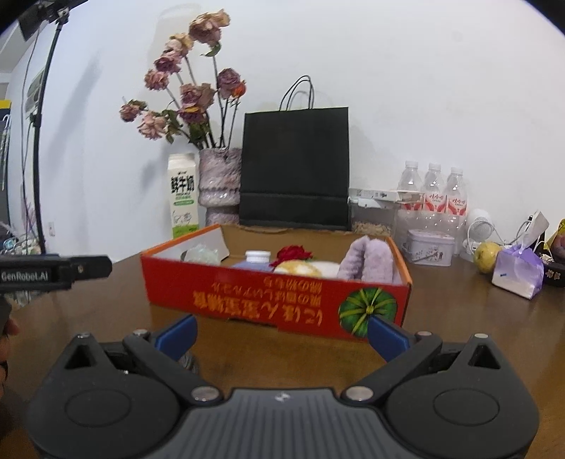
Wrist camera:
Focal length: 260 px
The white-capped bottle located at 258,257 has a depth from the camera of 42 cm.
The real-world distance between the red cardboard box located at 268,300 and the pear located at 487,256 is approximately 46 cm.
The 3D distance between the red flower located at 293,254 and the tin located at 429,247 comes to 33 cm.
